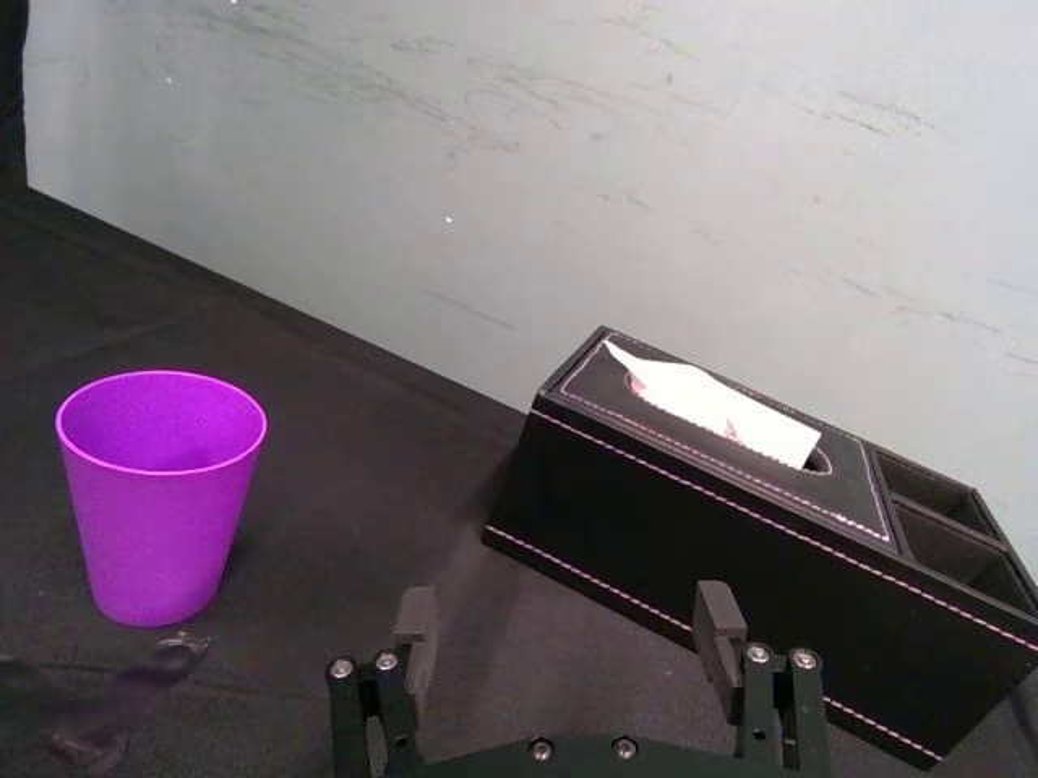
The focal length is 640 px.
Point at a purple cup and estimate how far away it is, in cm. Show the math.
Pixel: (159, 444)
Edges: (149, 371), (201, 608)
Size in pixels = √((201 - 149)² + (608 - 371)²) = 243 px
True size ≈ 9.3 cm
Depth = focal length · true size / size in pixels = 640 · 9.3 / 243 = 24.5 cm
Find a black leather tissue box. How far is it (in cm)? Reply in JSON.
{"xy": [855, 555], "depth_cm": 27.1}
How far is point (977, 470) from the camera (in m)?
0.622
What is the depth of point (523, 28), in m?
0.625
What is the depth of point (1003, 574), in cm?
30.3
